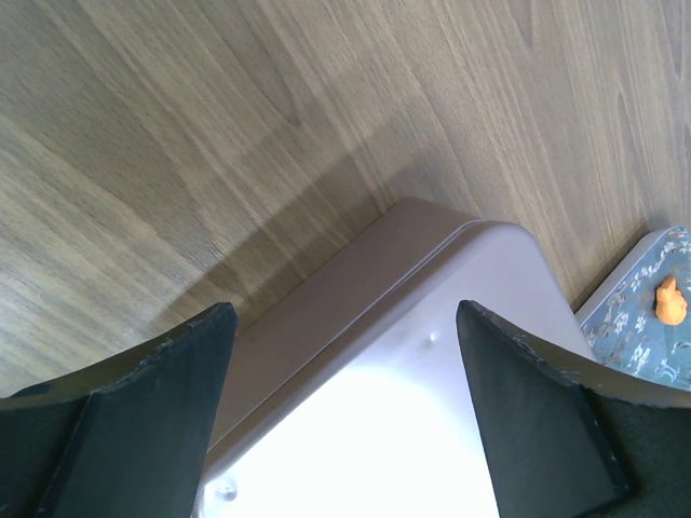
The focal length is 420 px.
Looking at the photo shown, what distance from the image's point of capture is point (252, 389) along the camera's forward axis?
0.178 metres

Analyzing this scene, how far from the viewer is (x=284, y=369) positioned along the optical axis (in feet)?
0.582

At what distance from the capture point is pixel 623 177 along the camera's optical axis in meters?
0.342

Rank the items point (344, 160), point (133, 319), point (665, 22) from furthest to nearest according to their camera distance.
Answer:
point (665, 22) > point (344, 160) > point (133, 319)

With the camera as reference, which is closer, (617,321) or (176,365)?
(176,365)

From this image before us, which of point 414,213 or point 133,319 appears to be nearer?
point 133,319

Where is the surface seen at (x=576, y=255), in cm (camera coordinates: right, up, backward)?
(18.5, 0.6, -34.3)

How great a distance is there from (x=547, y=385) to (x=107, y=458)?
0.270 feet

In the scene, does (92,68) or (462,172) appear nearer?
(92,68)

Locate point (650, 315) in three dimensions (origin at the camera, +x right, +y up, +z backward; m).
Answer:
(0.318, -0.056, -0.440)

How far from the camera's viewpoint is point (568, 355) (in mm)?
95

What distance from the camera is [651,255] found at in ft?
1.312

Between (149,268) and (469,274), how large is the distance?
5.42 inches

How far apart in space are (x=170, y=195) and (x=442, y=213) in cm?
12.6

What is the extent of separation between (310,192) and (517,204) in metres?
0.156

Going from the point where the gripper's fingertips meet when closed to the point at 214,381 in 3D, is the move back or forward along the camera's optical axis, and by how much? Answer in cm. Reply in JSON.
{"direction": "back", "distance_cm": 2.0}

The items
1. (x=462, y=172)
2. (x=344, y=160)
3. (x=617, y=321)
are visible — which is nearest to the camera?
(x=344, y=160)

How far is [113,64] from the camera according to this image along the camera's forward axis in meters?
0.153

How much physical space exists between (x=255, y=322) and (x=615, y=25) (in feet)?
0.996

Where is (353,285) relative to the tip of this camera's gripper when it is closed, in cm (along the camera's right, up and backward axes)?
(0.4, 0.7, -4.8)

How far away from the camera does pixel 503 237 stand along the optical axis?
0.603 ft

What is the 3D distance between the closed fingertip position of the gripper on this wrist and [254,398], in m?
0.059

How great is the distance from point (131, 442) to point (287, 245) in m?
0.137

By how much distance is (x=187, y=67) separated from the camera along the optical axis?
0.541 feet

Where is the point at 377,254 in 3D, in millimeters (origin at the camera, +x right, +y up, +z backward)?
(14, 4, -208)

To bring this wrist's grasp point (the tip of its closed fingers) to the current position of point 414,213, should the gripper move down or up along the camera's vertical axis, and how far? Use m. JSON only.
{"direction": "up", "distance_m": 0.043}

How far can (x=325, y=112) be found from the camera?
199mm
